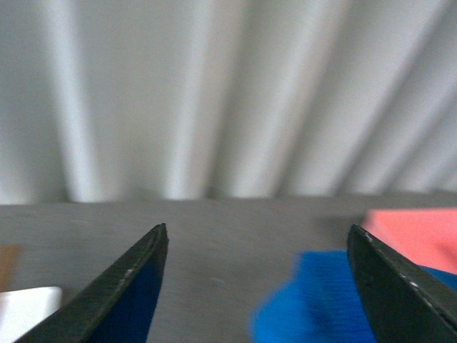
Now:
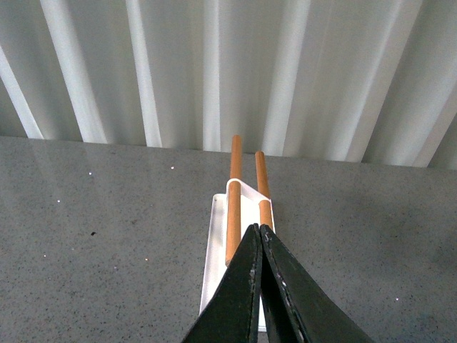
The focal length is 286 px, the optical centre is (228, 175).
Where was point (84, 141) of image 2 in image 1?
out of view
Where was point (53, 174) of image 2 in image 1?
out of view
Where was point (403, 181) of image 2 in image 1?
[251, 231]
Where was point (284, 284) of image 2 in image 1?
on the gripper
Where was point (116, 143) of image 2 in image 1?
out of view
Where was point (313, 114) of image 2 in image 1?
[146, 155]
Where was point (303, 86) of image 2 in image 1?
[122, 126]
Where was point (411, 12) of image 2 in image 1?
[242, 49]
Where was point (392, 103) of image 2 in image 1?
[240, 143]
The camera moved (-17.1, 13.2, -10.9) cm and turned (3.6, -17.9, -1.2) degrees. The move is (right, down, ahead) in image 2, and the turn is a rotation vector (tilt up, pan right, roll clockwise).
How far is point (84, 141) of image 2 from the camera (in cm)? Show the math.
Match in image 1: out of view, so can't triangulate
Estimated depth ~ 70.5 cm
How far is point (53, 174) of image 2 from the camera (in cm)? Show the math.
Match in image 1: out of view, so can't triangulate
Estimated depth ~ 58.1 cm
